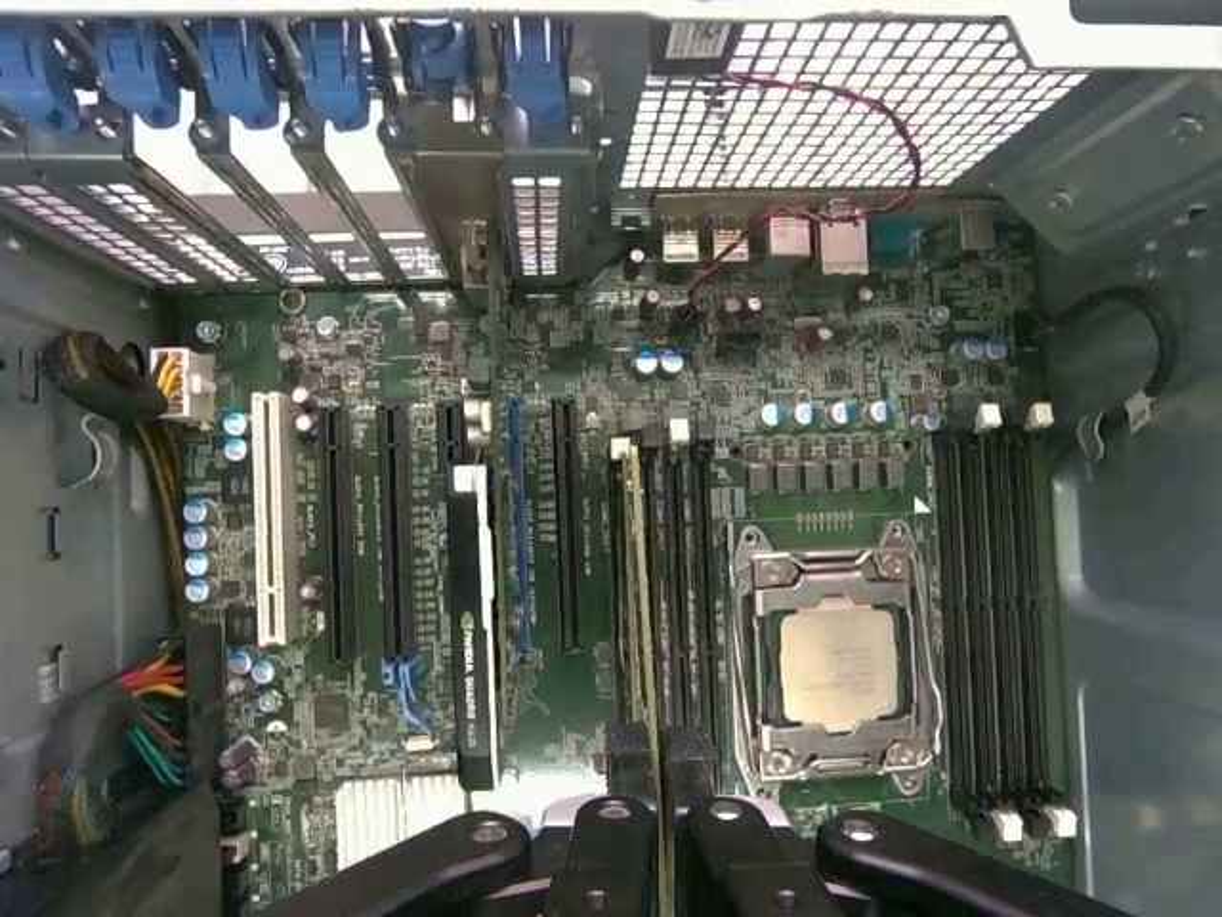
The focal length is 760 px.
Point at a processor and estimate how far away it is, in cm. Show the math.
Pixel: (835, 658)
Edges: (836, 598), (841, 730)
Apparent size = sqrt((841 - 836)**2 + (730 - 598)**2) = 132 px
Physical size ~ 4.8 cm
Depth = focal length * physical size / apparent size = 760 * 4.8 / 132 = 27.6 cm
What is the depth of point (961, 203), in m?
0.262
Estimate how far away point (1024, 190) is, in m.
0.234
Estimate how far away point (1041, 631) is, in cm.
28.6
